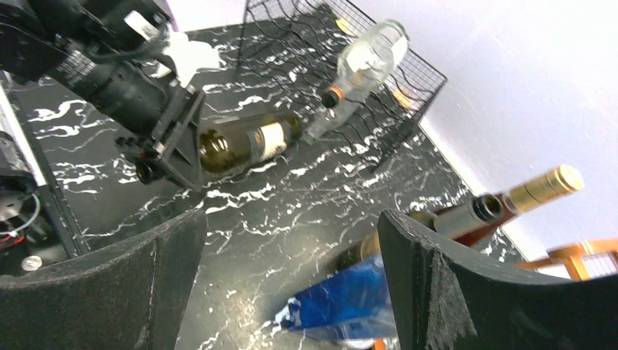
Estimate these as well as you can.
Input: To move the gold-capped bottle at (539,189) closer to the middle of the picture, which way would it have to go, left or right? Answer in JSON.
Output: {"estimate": "left"}
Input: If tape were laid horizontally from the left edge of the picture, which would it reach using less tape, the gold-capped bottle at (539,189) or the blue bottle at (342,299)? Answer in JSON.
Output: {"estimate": "the blue bottle"}
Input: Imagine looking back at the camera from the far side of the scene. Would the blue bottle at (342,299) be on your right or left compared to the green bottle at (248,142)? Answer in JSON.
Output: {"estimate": "left"}
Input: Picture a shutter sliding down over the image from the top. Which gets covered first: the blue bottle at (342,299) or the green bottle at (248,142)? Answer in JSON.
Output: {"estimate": "the green bottle"}
